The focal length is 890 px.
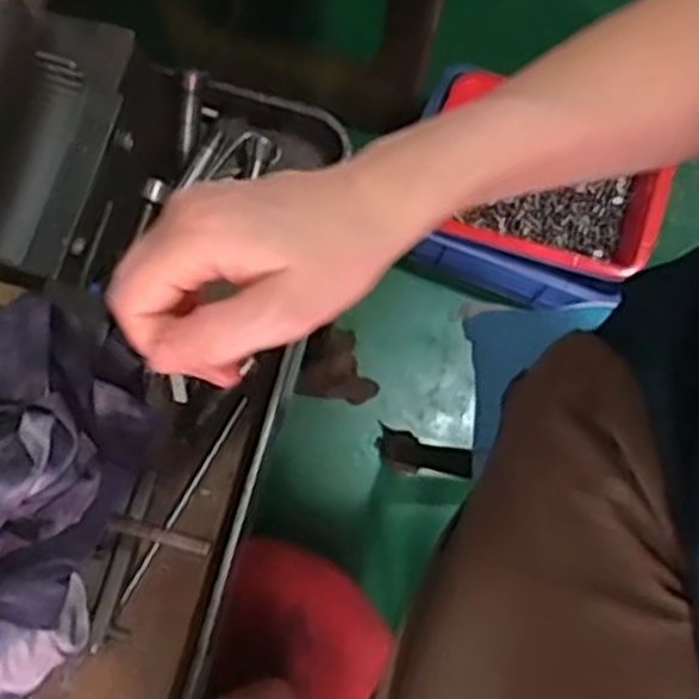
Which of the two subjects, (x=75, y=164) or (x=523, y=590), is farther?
(x=75, y=164)

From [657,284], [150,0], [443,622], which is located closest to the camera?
[443,622]

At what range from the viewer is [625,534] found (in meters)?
0.407

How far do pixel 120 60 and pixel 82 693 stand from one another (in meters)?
0.409

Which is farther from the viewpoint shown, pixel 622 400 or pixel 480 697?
pixel 622 400

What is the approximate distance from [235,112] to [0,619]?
41.8cm

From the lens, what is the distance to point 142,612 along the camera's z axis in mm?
607

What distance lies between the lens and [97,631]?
0.428 metres

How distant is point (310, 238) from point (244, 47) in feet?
3.094

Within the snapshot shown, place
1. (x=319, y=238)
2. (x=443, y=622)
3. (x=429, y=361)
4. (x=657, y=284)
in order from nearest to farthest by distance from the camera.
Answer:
(x=319, y=238) → (x=443, y=622) → (x=657, y=284) → (x=429, y=361)

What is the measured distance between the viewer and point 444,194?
324 mm

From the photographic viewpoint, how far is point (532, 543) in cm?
41.4

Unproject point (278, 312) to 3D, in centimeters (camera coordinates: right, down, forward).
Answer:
(-2.4, -1.3, 29.8)

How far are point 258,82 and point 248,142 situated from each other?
607 millimetres

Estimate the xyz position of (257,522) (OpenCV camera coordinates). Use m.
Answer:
(-0.124, 0.230, 1.210)

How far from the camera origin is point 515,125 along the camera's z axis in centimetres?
32.5

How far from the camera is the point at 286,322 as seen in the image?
0.300 metres

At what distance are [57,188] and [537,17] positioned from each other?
133.2cm

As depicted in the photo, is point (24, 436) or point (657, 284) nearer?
point (24, 436)

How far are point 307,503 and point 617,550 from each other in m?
0.882

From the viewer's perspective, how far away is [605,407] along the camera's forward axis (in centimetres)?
43.6

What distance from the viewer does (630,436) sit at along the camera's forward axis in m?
0.423

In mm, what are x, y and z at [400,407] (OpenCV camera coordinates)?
(75, 85, 1336)
